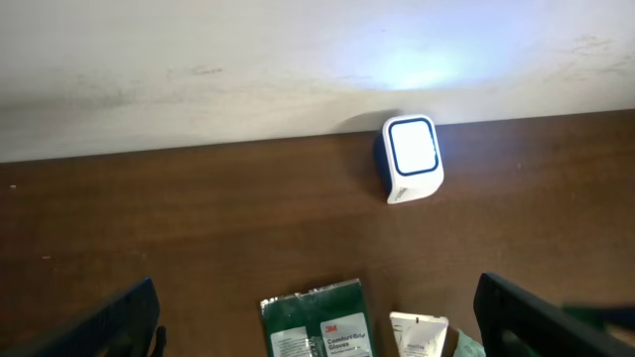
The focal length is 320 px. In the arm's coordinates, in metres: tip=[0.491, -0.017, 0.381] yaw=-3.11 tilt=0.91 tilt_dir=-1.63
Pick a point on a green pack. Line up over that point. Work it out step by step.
Green pack: pixel (316, 320)
Going straight down, the gripper lands at: (282, 323)
Error right in the picture: about 0.045 m
Error up in the picture: about 0.005 m
Picture right, in the arm's axes = (cos(yaw), sin(yaw)) = (cos(-3.11), sin(-3.11)) = (-1.000, -0.032)
Picture up, in the arm's axes = (-sin(yaw), cos(yaw)) = (0.032, -1.000)
Move = error right * picture right + error up * picture up = 0.045 * (-1.000, -0.032) + 0.005 * (0.032, -1.000) = (-0.045, -0.006) m
Goal = tip + move = (0.491, -0.017) + (-0.045, -0.006) = (0.446, -0.023) m
Length of the move = sqrt((-0.045)^2 + (-0.006)^2) = 0.045 m
Lined up before moving (within 0.02 m)? 0.045 >= 0.02, so no
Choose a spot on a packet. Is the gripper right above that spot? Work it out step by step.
Packet: pixel (420, 330)
Going straight down, the gripper lands at: (282, 323)
Error right in the picture: about 0.183 m
Error up in the picture: about -0.006 m
Picture right, in the arm's axes = (cos(yaw), sin(yaw)) = (cos(-3.11), sin(-3.11)) = (-1.000, -0.032)
Picture up, in the arm's axes = (-sin(yaw), cos(yaw)) = (0.032, -1.000)
Move = error right * picture right + error up * picture up = 0.183 * (-1.000, -0.032) + (-0.006) * (0.032, -1.000) = (-0.183, 0.000) m
Goal = tip + move = (0.491, -0.017) + (-0.183, 0.000) = (0.308, -0.017) m
Length of the move = sqrt((-0.183)^2 + 0.000^2) = 0.183 m
Lined up (within 0.02 m)? 0.183 >= 0.02, so no
